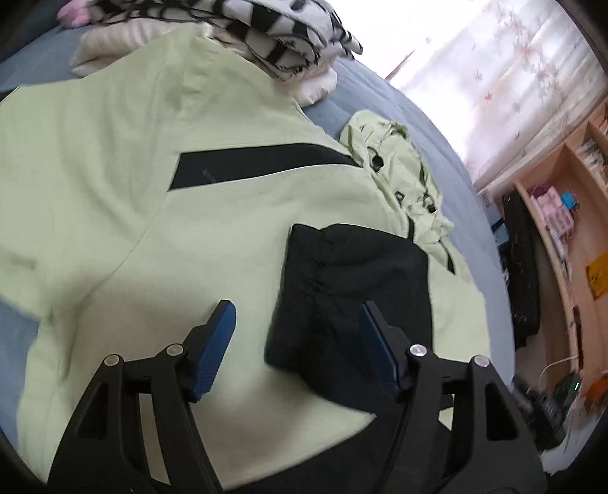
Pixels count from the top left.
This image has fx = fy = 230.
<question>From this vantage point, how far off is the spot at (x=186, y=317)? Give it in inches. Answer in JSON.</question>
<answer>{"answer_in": 4.6}</answer>
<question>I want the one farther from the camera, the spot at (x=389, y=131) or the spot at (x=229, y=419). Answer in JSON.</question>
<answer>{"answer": "spot at (x=389, y=131)"}</answer>
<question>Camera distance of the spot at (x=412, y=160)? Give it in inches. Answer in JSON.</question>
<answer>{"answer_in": 16.4}</answer>
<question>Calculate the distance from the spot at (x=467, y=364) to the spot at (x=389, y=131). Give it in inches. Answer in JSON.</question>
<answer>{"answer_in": 18.2}</answer>
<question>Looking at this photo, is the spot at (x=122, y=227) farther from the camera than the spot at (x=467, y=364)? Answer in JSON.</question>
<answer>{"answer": true}</answer>
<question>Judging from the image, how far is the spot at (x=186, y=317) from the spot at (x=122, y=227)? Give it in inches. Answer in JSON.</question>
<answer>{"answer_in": 2.7}</answer>
